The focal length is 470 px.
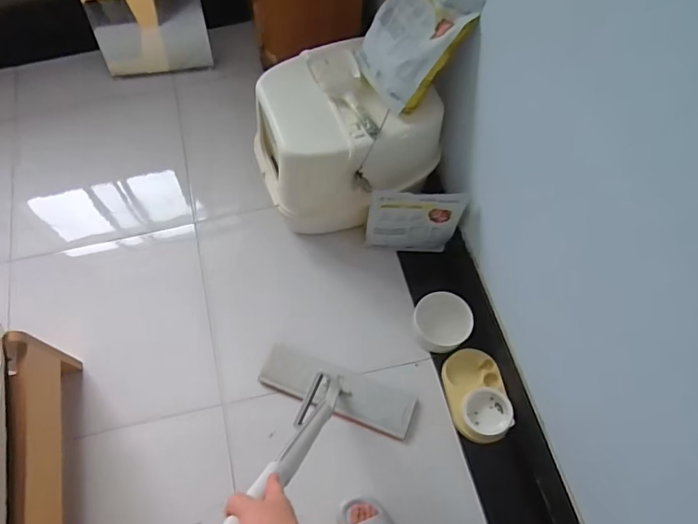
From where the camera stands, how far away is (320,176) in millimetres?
1267

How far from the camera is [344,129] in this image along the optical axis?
4.104 feet

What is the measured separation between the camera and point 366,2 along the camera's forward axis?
67.52 inches

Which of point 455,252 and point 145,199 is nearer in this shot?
point 455,252

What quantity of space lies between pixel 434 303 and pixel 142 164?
1315mm

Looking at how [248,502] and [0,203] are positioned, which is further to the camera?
[0,203]

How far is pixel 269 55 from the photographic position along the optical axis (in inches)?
70.19

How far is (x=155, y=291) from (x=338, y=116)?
830 mm

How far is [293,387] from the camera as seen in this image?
50.53 inches

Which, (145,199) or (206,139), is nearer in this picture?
(206,139)

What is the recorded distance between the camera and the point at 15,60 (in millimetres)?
1793

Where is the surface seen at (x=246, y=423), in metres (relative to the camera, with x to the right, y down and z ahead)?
(-0.278, 0.437, 1.229)

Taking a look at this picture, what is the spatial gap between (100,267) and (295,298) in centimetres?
72.4

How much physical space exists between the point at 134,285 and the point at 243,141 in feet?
2.570

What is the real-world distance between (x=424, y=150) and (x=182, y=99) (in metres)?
1.026

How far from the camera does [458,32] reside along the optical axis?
1143 mm

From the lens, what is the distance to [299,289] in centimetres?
147.9

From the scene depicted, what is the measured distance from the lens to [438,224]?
1.407 meters

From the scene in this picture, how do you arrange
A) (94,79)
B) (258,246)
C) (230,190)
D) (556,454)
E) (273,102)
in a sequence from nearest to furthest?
(556,454), (273,102), (258,246), (94,79), (230,190)

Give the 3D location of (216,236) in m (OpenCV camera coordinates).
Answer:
(-0.421, -0.078, 1.477)

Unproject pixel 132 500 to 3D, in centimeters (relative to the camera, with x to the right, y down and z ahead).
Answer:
(-57.4, 63.4, 116.5)

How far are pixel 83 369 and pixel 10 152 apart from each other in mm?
935

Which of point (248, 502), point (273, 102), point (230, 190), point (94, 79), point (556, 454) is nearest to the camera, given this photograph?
point (248, 502)
